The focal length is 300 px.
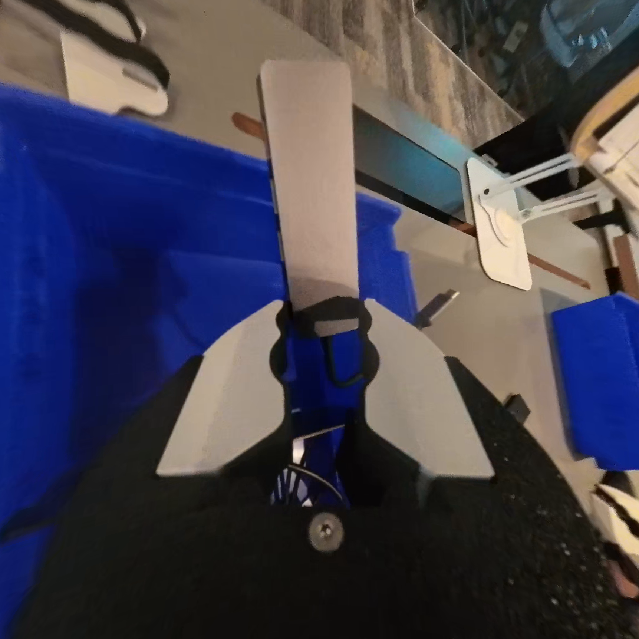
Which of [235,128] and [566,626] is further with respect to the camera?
[235,128]

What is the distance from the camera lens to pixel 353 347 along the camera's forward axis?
246 mm

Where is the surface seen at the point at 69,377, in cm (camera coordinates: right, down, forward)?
(-14.3, 3.3, 17.3)

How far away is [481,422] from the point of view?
72 millimetres

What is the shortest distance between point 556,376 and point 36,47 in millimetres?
773

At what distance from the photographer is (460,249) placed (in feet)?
1.484

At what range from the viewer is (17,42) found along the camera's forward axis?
20.1cm

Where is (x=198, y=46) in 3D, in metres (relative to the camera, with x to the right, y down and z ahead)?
(-0.110, -0.249, 0.278)

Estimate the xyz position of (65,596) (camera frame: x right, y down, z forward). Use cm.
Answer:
(-3.9, 4.2, 4.5)

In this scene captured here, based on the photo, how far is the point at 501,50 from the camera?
265.3 centimetres

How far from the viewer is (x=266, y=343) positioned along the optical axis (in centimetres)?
9.9

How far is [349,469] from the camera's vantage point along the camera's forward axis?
24.9 centimetres

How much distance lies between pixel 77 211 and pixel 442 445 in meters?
0.212

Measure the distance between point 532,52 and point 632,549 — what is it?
3.866 metres

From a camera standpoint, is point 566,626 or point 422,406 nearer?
point 566,626

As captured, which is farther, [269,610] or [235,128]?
[235,128]

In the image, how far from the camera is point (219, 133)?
0.887ft

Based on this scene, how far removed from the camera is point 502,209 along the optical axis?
540mm

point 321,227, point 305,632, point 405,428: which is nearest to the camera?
point 305,632

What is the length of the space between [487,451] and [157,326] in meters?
0.208

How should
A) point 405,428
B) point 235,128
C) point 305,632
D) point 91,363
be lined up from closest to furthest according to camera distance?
point 305,632 → point 405,428 → point 91,363 → point 235,128

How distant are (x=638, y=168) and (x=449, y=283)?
267mm

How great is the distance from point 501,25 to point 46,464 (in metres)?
3.933
